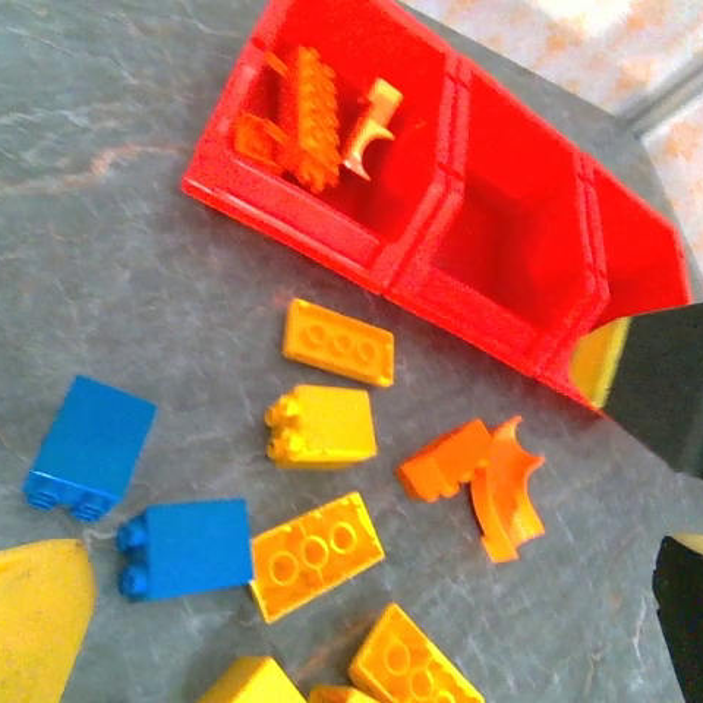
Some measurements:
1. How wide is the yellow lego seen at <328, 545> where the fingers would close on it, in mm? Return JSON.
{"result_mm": 34}
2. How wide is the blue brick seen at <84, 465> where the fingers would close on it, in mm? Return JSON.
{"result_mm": 31}
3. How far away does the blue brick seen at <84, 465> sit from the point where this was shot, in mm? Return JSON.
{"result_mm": 200}
